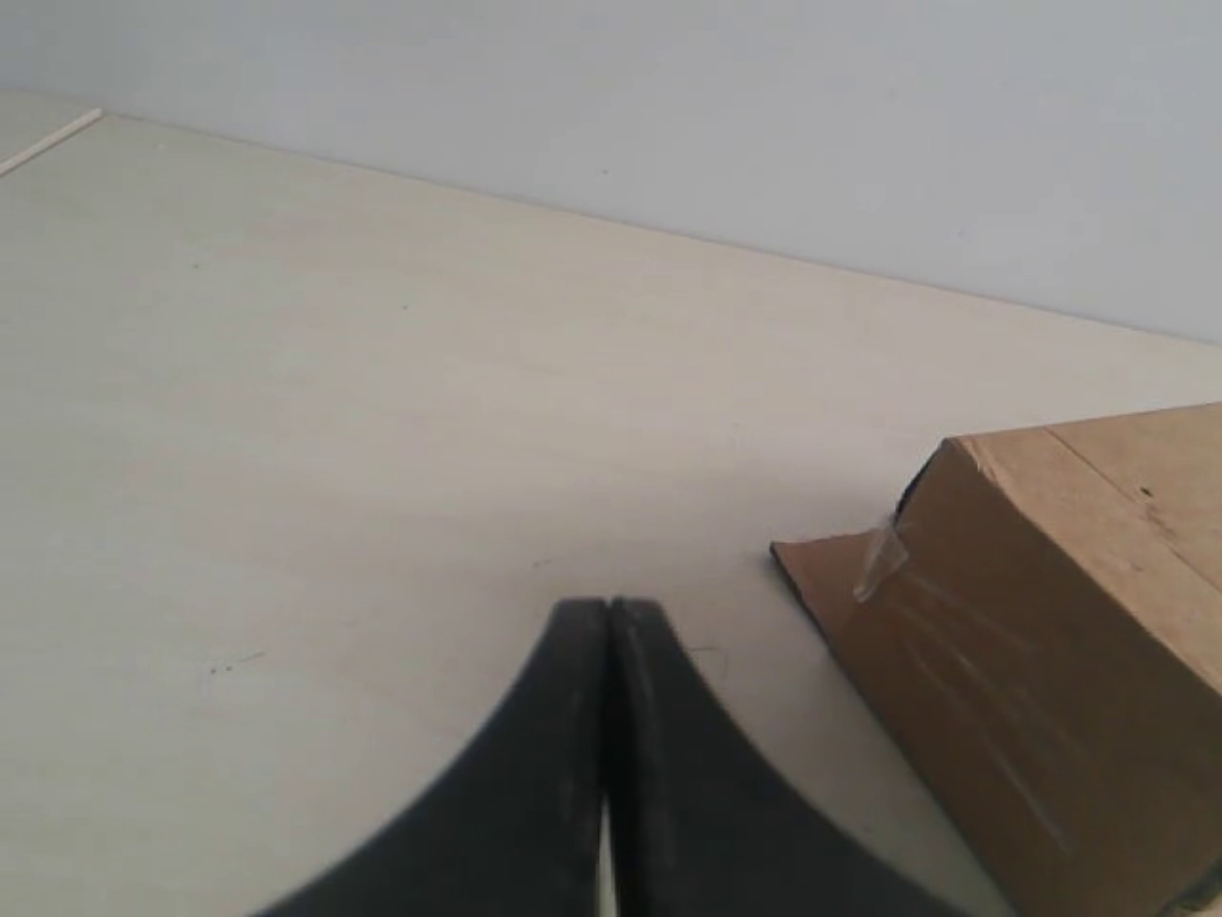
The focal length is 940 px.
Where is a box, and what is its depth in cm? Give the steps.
Pixel: (1024, 621)
Endpoints: (997, 434), (997, 879)
Size in the image = 879 - 434 = 445 px
Physical size ≈ 14.1 cm
Depth = focal length × physical size / size in the image = 940 × 14.1 / 445 = 29.8 cm
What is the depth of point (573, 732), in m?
0.084
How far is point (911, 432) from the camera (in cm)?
52.1
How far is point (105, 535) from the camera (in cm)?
35.6
